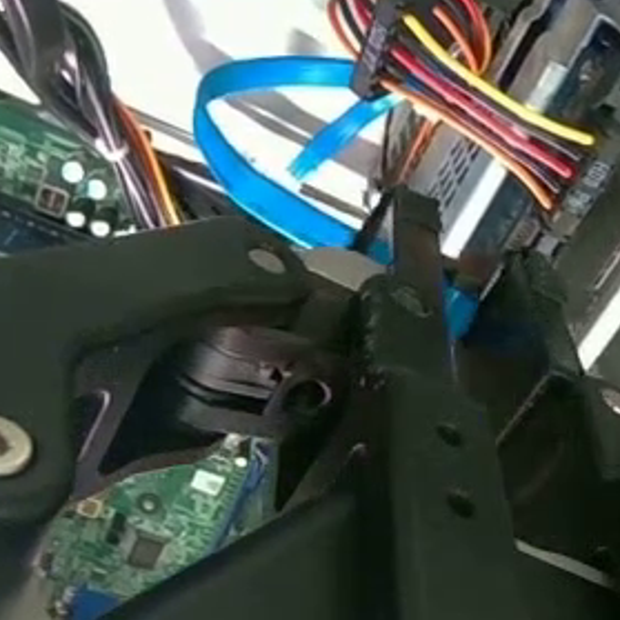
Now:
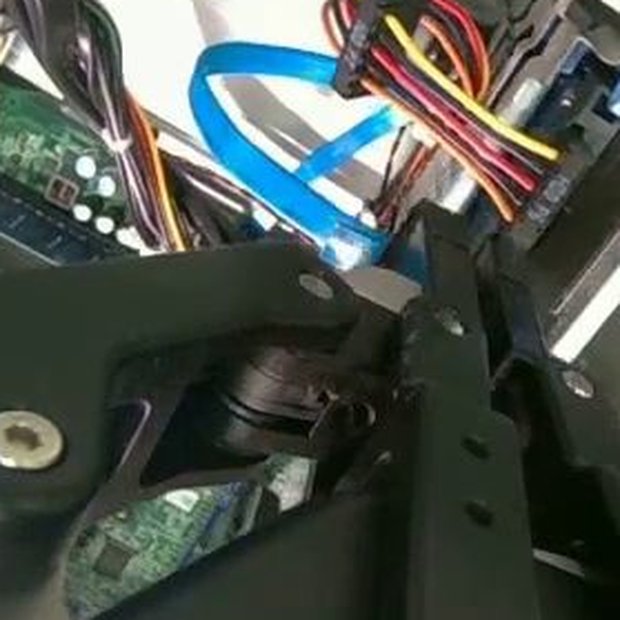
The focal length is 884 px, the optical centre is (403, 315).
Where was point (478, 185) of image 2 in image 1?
[511, 174]
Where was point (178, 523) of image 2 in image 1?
[207, 507]
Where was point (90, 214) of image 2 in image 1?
[83, 219]
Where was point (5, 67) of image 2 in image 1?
out of view
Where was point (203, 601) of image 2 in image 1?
on the gripper
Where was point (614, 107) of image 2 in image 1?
out of view
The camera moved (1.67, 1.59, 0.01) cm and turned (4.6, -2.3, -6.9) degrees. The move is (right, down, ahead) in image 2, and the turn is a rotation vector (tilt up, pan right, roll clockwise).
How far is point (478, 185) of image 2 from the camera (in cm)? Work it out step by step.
In image 1: (511, 174)
Lens distortion: small
Corrected for the turn = (511, 174) rotated by (-4.6, 2.3, 6.9) degrees = (558, 261)
Disparity in x = 558 - 478 = 80 px
Pixels from centre = 558 - 403 = 155 px
Depth = (focal length · move right - pixels from centre · move ahead) / disparity = (884 · 1.67 - 155 · 0.01) / 80 = (1476.28 - 1.55) / 80 = 1474.73 / 80 = 18.4 cm
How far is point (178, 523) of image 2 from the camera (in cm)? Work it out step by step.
In image 1: (207, 507)
Lens distortion: small
Corrected for the turn = (207, 507) rotated by (-4.6, 2.3, 6.9) degrees = (214, 557)
Disparity in x = 214 - 178 = 36 px
Pixels from centre = 214 - 403 = -189 px
Depth = (focal length · move right - pixels from centre · move ahead) / disparity = (884 · 1.67 - (-189) · 0.01) / 36 = (1476.28 - (-1.89)) / 36 = 1478.17 / 36 = 41.1 cm
